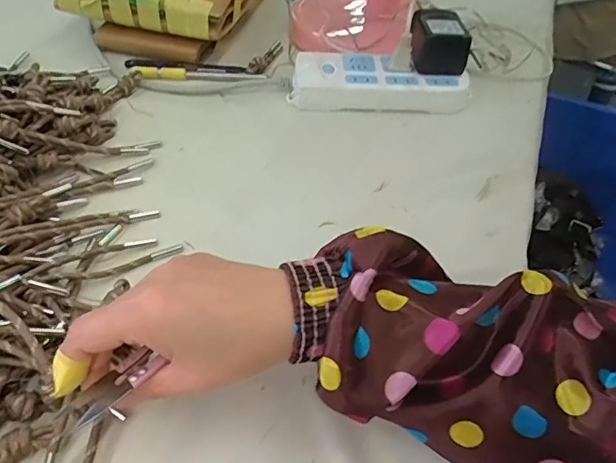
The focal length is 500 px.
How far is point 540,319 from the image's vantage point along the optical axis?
0.27m

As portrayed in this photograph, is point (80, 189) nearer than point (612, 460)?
No

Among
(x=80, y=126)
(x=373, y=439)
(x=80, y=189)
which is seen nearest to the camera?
(x=373, y=439)

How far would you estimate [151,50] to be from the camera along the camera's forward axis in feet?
1.84

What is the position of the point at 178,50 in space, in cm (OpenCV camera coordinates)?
(-14.4, -20.2, 55.3)

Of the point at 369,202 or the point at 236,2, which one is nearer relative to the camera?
the point at 369,202

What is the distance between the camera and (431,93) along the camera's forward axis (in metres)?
0.52

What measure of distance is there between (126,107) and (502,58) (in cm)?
45.5

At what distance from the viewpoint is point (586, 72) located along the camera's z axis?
4.357ft

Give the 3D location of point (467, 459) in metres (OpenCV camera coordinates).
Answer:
(0.087, 0.124, 0.270)

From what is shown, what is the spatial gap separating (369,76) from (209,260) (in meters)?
0.33

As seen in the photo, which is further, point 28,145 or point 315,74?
point 315,74

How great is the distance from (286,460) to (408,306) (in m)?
0.12

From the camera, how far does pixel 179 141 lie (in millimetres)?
475

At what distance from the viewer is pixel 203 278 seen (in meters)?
0.26

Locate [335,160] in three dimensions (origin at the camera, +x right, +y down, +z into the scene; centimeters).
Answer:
(2.9, -7.4, 51.5)

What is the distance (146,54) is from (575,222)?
99.3cm

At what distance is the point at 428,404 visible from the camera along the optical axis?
26.5 centimetres

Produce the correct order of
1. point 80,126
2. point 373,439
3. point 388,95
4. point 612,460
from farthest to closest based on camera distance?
point 388,95 → point 80,126 → point 373,439 → point 612,460

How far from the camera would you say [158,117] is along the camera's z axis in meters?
0.49

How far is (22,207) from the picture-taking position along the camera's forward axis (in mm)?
362

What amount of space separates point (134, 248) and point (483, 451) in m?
0.27

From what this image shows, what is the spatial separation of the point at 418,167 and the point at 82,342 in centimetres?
34.8
